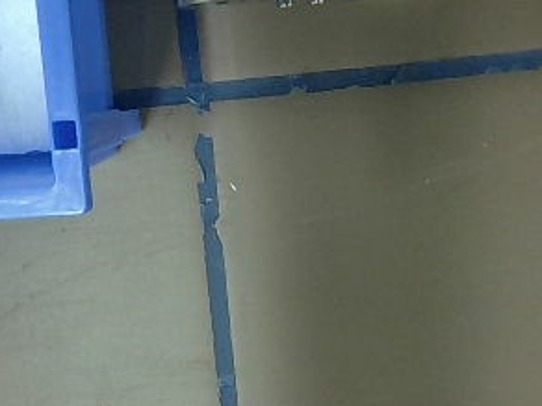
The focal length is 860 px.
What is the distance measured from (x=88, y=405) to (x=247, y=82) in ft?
0.64

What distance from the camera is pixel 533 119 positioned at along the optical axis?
1.473 ft

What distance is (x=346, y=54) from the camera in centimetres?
44.4

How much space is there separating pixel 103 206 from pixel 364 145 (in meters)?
0.14

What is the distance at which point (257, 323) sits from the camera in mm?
462

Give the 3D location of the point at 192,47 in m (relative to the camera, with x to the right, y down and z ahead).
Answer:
(-0.041, -0.080, 0.443)

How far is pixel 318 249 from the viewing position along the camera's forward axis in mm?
457

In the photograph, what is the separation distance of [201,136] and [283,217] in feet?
0.20

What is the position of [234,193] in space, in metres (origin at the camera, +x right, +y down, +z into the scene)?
(-0.019, -0.005, 0.453)

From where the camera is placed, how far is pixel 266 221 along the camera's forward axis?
0.46 m

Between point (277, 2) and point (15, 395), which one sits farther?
point (15, 395)

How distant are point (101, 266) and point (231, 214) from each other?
0.07 meters

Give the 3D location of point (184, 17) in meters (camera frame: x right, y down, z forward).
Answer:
(-0.044, -0.095, 0.441)

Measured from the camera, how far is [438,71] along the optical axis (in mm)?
445

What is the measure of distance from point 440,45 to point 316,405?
202 mm

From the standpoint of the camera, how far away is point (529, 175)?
1.485ft

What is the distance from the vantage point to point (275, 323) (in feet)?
1.51

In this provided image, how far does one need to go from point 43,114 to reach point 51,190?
0.11 metres

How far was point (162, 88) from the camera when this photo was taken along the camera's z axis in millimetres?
445
